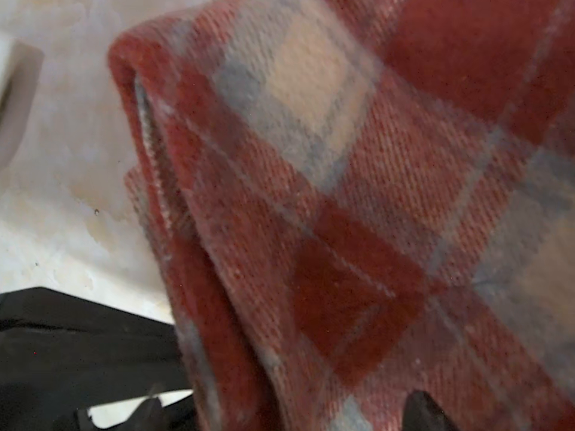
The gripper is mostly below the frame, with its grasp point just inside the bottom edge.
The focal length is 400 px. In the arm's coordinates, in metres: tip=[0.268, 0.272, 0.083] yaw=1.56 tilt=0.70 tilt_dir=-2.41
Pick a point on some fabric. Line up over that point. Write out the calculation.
Fabric: pixel (505, 178)
Going straight down, the gripper lands at: (370, 331)
Gap right in the picture ≈ 0.046 m
Gap up in the picture ≈ 0.054 m
Picture right, in the arm's axes = (cos(yaw), sin(yaw)) = (cos(1.56), sin(1.56)) = (0.011, 1.000)
Picture up, in the arm's axes = (-sin(yaw), cos(yaw)) = (-1.000, 0.011)
Move = gap right × picture right + gap up × picture up = 0.046 × (0.011, 1.000) + 0.054 × (-1.000, 0.011) = (-0.053, 0.047) m
New position = tip + move = (0.268, 0.272) + (-0.053, 0.047) = (0.215, 0.319) m
Distance to move = √((-0.053)² + 0.047²) = 0.071 m
Already lined up (within 0.02 m)? 0.071 ≥ 0.02, so no
